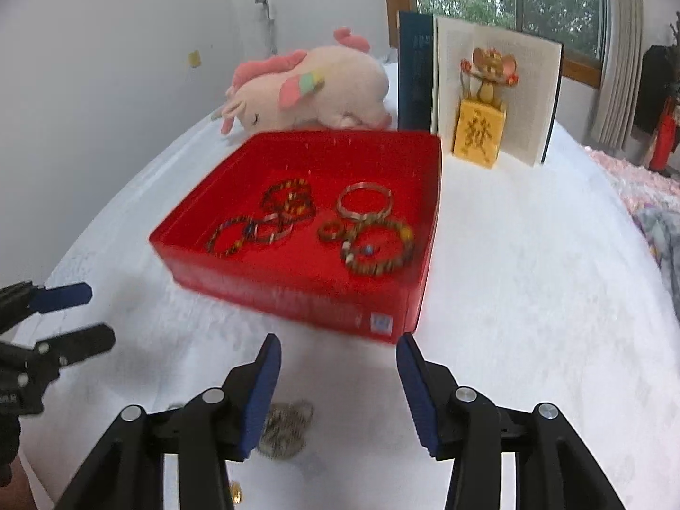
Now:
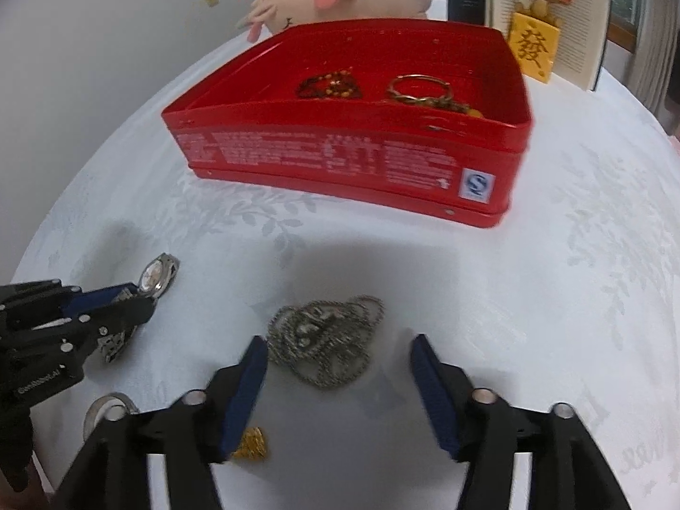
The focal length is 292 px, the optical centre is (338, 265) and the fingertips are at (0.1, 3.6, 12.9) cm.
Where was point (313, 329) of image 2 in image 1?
[269, 420]
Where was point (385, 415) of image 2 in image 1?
[316, 478]
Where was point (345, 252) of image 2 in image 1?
[291, 366]
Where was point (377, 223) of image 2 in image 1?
[315, 343]
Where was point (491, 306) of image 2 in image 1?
[393, 409]
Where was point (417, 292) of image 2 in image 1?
[339, 398]
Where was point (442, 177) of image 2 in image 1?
[359, 313]
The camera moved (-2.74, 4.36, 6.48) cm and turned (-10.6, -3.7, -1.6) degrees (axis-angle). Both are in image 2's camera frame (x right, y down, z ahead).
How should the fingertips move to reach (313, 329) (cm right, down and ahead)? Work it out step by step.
In image 1: (269, 420)
Lens distortion: too large to triangulate
Depth by eye ≈ 13.6 cm
Right of the camera = (x - centre x) × depth / focal length = (313 - 338) × 13.6 / 292 = -1.2 cm
Down from the camera = (y - centre y) × depth / focal length = (329 - 265) × 13.6 / 292 = 3.0 cm
Offset = (right, down, depth) - fingertips = (-1.2, 3.0, 13.6) - (0.1, 3.6, 12.9) = (-1.3, -0.6, 0.7) cm
Between the fingers? maybe
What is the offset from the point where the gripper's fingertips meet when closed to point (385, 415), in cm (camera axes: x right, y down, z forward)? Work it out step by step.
In image 1: (316, 478)
Lens distortion: too large to triangulate
Depth by eye ≈ 11.0 cm
Right of the camera ≈ 2.0 cm
Down from the camera ≈ 6.3 cm
Offset = (right, down, depth) - fingertips = (2.0, 6.3, 11.0) - (0.1, 3.6, 12.9) = (1.9, 2.7, -1.9) cm
Between the fingers? no
